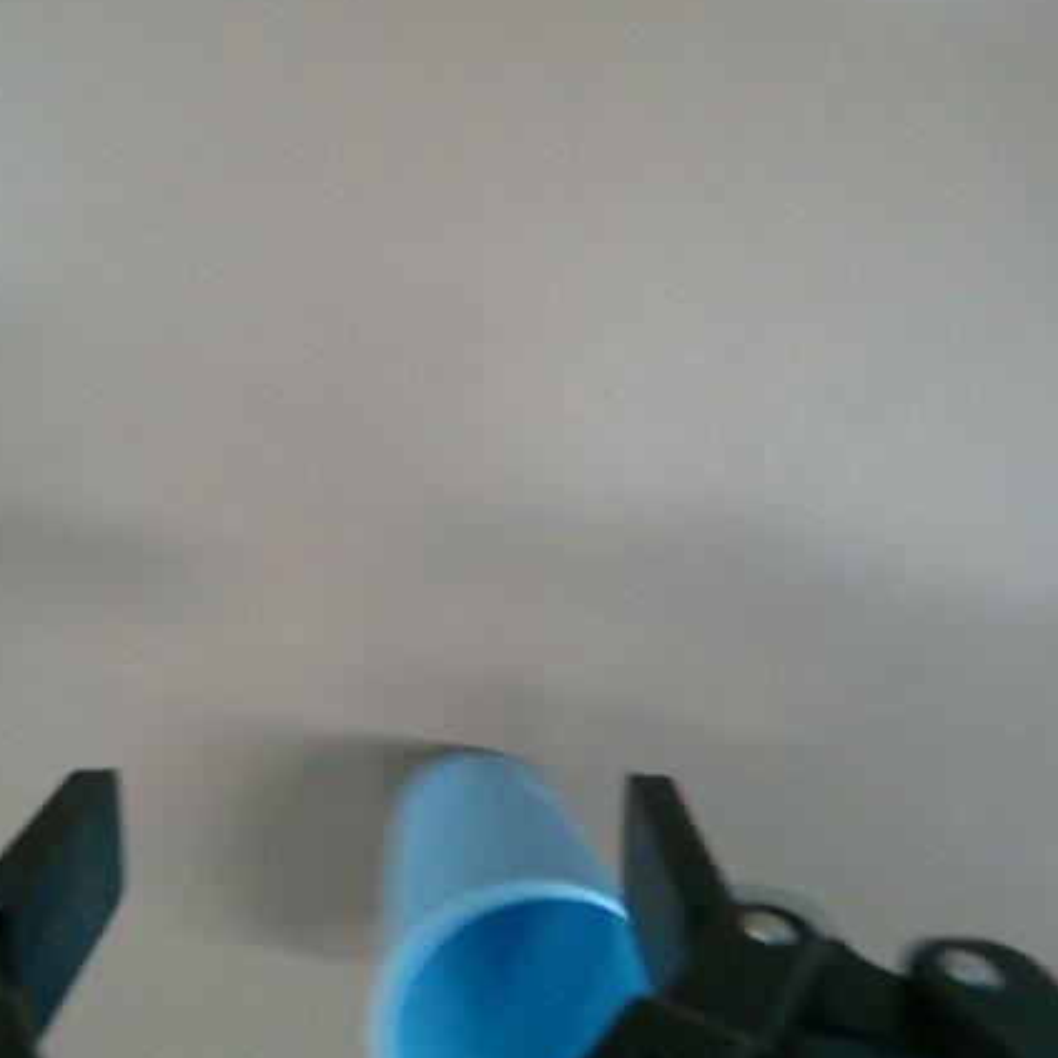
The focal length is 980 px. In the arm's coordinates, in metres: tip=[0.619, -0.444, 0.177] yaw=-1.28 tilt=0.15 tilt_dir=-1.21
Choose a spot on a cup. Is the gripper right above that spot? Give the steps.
Cup: at (487, 853)
Going straight down, the gripper lands at: (330, 622)
Error right in the image ≈ 0.035 m
Error up in the image ≈ -0.043 m
Image right, in the arm's axes = (cos(yaw), sin(yaw)) = (cos(-1.28), sin(-1.28)) = (0.287, -0.958)
Image up, in the arm's axes = (-sin(yaw), cos(yaw)) = (0.958, 0.287)
Move = error right × image right + error up × image up = 0.035 × (0.287, -0.958) + (-0.043) × (0.958, 0.287) = (-0.031, -0.046) m
Goal = tip + move = (0.619, -0.444) + (-0.031, -0.046) = (0.588, -0.490) m
Distance to move = √((-0.031)² + (-0.046)²) = 0.055 m
Lined up (within 0.02 m)? 0.055 ≥ 0.02, so no
